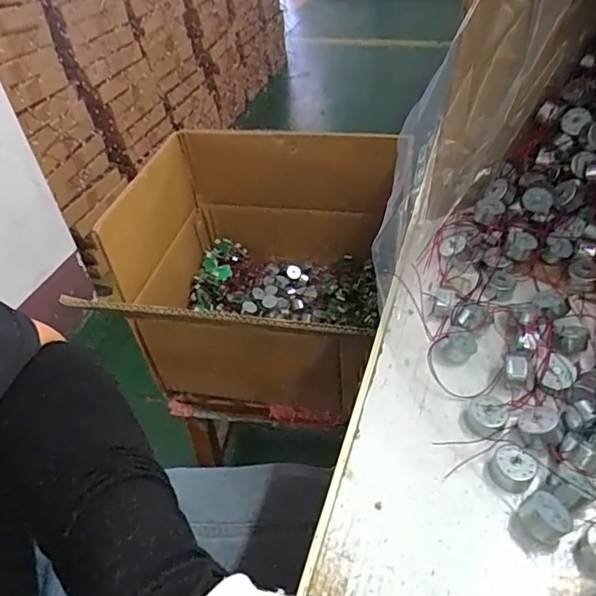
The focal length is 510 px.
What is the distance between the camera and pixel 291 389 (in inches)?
26.43

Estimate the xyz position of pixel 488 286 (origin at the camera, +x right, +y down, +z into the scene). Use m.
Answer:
(0.152, -0.010, 0.408)

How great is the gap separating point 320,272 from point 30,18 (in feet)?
3.021

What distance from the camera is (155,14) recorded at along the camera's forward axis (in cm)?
156.1

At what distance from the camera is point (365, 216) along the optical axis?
785mm

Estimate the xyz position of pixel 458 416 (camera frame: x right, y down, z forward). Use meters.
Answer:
(0.104, 0.077, 0.333)

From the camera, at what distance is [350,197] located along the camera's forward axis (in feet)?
2.533

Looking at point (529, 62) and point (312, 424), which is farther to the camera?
point (312, 424)

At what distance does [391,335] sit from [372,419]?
7.7cm

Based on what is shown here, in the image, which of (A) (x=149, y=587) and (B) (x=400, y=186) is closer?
(A) (x=149, y=587)

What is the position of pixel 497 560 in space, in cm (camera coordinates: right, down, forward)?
(10.5, 13.8, 27.1)

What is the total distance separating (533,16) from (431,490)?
32.8 centimetres

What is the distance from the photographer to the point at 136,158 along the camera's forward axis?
61.00 inches

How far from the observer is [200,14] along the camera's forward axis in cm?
178.6

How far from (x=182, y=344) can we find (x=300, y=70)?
2.270 m

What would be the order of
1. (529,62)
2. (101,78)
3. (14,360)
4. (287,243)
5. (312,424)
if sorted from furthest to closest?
1. (101,78)
2. (287,243)
3. (312,424)
4. (529,62)
5. (14,360)

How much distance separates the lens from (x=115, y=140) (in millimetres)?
1521

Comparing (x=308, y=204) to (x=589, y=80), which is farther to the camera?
(x=308, y=204)

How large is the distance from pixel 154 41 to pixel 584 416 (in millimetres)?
1661

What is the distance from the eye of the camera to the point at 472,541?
0.279m

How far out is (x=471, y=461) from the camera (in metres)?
0.306

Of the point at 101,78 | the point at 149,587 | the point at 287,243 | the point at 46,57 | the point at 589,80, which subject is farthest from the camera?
the point at 101,78

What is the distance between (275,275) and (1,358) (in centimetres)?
55.5
